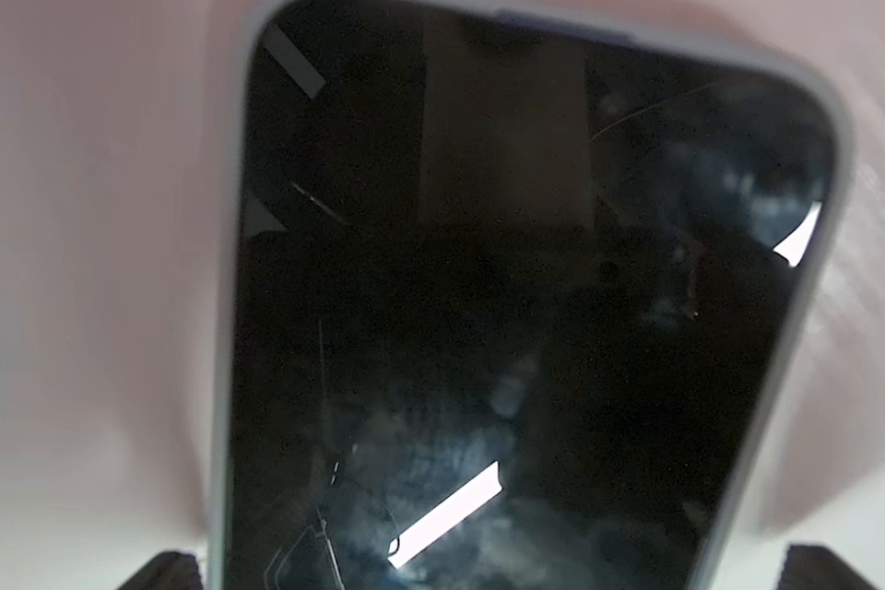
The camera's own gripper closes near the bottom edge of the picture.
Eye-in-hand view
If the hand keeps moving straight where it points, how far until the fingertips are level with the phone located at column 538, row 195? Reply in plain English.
Along the tool axis, the phone sits beyond the tool tip by 1.0 cm.
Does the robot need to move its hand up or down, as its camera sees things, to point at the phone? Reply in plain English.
In the gripper's camera frame, the direction toward the phone is up.
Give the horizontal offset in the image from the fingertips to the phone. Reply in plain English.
Lining my fingers up with the phone takes a sideways move of 0.6 cm right.
